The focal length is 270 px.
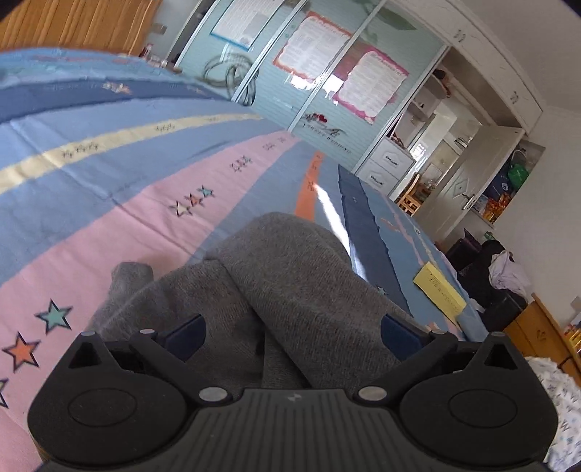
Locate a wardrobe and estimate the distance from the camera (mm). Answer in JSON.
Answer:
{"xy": [309, 73], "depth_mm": 2018}

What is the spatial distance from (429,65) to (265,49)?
1.49m

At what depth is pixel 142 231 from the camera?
0.29 meters

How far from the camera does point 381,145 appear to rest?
2.30 metres

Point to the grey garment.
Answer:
[291,276]

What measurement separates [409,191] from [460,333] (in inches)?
182.95

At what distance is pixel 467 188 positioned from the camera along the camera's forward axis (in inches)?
97.52

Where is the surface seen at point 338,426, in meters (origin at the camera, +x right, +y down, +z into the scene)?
(0.010, 0.038, 0.050)

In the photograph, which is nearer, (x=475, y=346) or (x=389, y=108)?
(x=475, y=346)

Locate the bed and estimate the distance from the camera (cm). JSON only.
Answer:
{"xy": [109, 218], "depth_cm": 27.3}

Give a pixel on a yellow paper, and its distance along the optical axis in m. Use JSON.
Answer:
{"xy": [439, 291], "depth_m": 0.761}

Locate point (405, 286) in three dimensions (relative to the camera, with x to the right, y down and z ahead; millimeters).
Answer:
(281, 89, 641)

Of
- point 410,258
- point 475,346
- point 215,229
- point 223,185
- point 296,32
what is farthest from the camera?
point 296,32

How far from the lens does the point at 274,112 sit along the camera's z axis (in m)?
2.22

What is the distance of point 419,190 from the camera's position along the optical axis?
480.7 centimetres

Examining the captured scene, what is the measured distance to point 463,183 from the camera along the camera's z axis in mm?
2601

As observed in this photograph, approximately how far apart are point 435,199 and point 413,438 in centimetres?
357.9

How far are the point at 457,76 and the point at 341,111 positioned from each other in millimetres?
1569

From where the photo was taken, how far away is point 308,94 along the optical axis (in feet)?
6.96

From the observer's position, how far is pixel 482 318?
4.019 ft

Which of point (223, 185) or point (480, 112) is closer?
point (223, 185)
